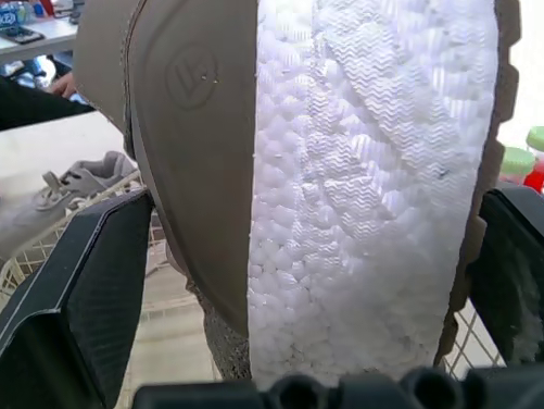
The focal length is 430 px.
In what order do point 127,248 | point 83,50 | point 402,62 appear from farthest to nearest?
1. point 83,50
2. point 127,248
3. point 402,62

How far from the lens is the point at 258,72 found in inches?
2.58

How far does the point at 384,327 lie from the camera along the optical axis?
0.070 metres

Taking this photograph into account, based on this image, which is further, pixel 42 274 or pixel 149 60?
pixel 149 60

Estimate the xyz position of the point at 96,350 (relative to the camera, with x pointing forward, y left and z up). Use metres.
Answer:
(0.068, 0.028, -0.024)

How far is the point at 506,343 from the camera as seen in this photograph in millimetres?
77

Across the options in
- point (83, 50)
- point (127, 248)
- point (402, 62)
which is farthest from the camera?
point (83, 50)

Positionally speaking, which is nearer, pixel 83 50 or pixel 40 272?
pixel 40 272

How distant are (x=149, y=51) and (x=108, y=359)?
62 millimetres

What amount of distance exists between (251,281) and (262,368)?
0.058 ft

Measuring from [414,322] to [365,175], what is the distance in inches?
1.04

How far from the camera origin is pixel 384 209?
0.063m

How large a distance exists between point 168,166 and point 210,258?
21 mm

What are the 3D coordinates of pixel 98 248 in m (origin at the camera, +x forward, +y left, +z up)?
(0.072, 0.030, -0.008)

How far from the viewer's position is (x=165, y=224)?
9.6 cm

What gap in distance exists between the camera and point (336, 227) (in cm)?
6.4

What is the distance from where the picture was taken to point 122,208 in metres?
0.087

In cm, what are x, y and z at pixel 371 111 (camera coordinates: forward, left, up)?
(6.1, -1.4, 1.3)

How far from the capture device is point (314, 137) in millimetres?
62

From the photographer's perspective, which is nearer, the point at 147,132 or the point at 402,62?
the point at 402,62

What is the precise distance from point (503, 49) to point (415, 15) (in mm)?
14

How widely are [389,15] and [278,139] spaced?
0.94 inches

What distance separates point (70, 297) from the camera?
0.204 ft
